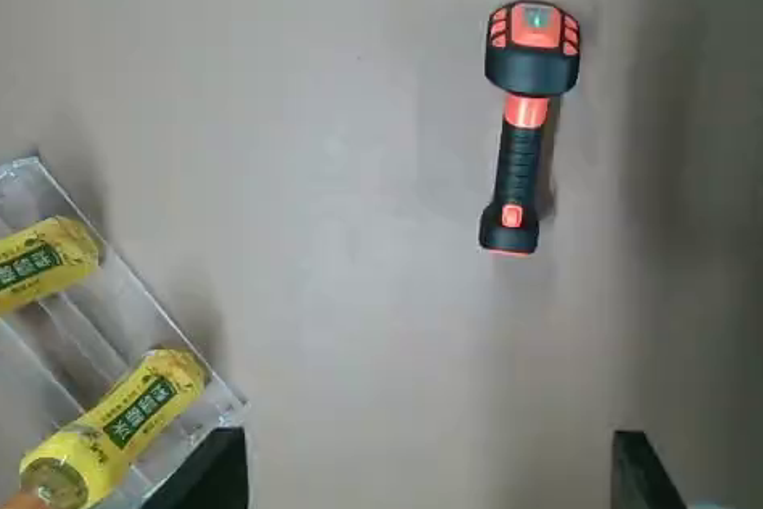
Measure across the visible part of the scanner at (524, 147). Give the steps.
True size ≈ 19.6 cm
Edges: (517, 254), (536, 0)
Size in pixels = √((536 − 517)² + (254 − 0)²) = 255 px
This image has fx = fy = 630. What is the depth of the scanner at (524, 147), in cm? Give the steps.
Depth = focal length × true size ÷ size in pixels = 630 × 19.6 ÷ 255 = 48.4 cm
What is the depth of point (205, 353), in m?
0.617
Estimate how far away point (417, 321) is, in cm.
59.3
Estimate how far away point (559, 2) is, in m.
0.507
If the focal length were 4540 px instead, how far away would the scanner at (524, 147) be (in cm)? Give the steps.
Depth = focal length × true size ÷ size in pixels = 4540 × 19.6 ÷ 255 = 349.0 cm
